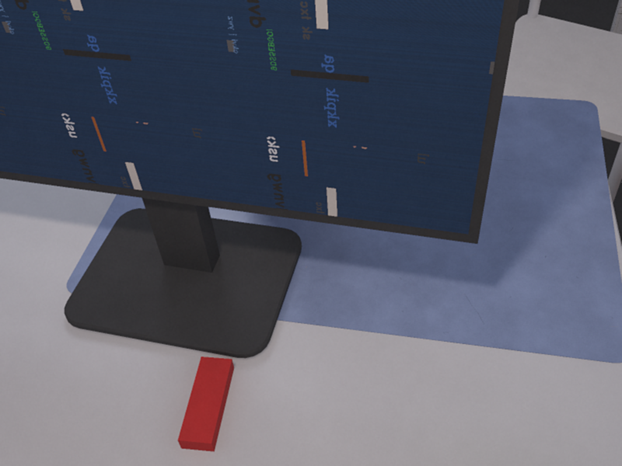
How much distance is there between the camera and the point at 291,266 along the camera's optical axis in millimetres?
720

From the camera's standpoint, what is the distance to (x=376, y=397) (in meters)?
0.621

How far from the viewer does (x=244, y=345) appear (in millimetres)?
656

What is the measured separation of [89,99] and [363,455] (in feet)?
1.242

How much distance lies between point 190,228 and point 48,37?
0.733ft

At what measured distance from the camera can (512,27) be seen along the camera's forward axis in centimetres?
43.3

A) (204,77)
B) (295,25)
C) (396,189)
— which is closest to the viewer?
(295,25)

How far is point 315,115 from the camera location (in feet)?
1.715

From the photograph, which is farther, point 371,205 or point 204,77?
point 371,205

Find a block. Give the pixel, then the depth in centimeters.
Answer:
(206, 405), 60.8 centimeters

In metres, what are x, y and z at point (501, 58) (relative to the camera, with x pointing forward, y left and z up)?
(0.451, -0.126, 0.115)

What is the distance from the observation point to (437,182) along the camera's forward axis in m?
0.541

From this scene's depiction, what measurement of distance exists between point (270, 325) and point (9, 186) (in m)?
0.412

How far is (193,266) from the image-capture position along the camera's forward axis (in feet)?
2.369

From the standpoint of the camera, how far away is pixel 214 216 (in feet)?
2.606

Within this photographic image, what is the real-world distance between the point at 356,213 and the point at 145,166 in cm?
19.4

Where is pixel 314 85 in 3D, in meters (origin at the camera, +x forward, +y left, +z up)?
(0.503, -0.003, 0.109)
